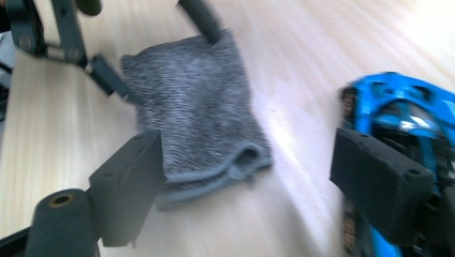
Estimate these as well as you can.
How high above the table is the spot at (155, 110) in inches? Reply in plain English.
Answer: It's 0.8 inches up.
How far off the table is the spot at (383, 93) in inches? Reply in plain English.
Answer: It's 0.8 inches up.
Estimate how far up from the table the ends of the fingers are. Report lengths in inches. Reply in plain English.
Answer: I'd estimate 2.5 inches.
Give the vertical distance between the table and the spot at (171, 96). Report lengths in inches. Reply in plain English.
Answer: It's 0.9 inches up.
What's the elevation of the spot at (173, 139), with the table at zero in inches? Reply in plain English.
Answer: Its height is 0.8 inches.
